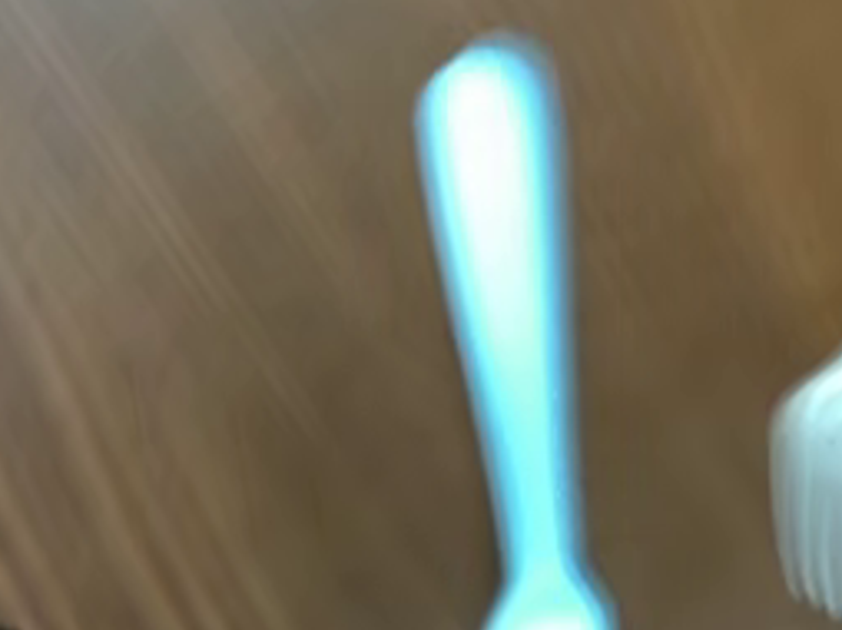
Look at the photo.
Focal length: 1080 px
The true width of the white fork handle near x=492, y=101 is 2 cm.
